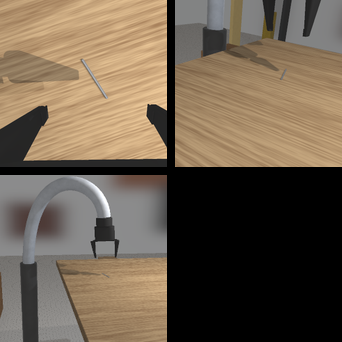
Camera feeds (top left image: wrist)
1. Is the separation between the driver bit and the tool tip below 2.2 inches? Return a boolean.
False
